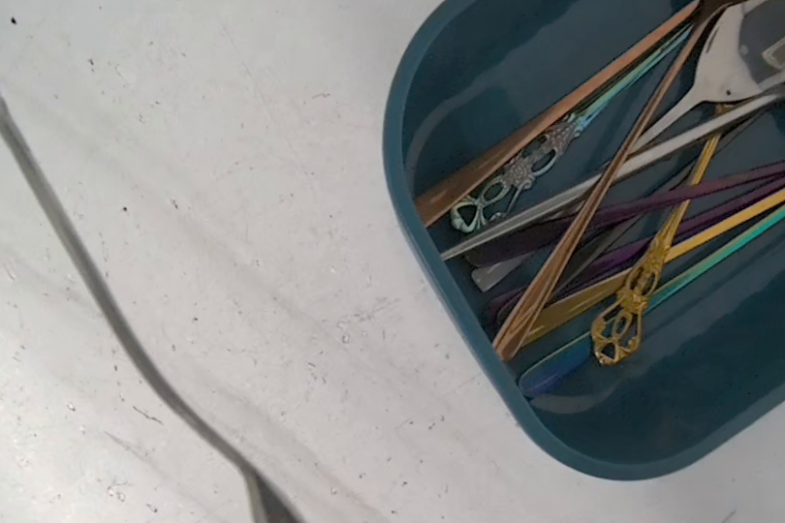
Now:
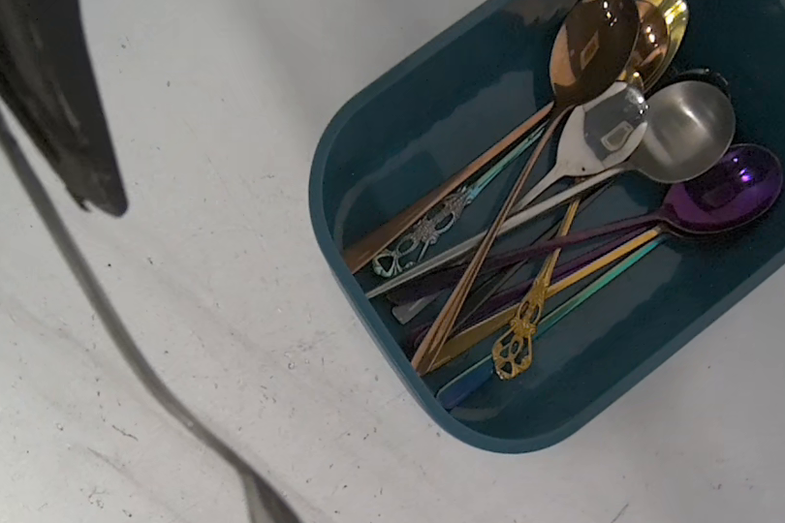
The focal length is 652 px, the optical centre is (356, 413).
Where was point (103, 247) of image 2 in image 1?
[118, 185]
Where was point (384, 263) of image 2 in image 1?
[465, 215]
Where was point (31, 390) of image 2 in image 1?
[36, 363]
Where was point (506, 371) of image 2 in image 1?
[607, 355]
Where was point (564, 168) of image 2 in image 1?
[704, 90]
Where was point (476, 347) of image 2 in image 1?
[572, 322]
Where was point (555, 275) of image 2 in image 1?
[679, 234]
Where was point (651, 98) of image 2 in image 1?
out of view
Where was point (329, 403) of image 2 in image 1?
[389, 385]
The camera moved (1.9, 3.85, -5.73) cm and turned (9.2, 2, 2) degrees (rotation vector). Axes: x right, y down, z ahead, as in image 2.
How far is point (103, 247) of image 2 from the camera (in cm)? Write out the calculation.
Match in image 1: (118, 185)
Lens distortion: small, but non-square pixels can throw off triangulation
Depth by eye ≈ 32.5 cm
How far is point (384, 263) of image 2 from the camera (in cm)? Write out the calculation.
Match in image 1: (465, 215)
Lens distortion: small, but non-square pixels can throw off triangulation
Depth by eye ≈ 33.7 cm
